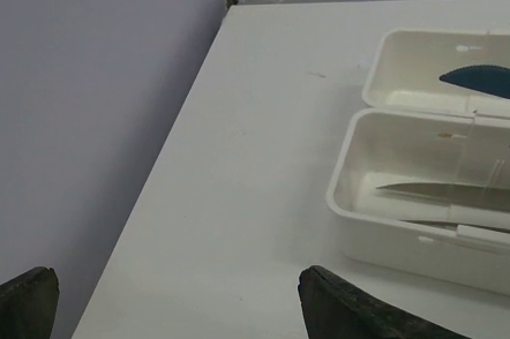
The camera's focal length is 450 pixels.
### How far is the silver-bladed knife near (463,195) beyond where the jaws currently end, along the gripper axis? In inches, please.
5.4 in.

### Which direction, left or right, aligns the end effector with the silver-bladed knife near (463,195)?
Right.

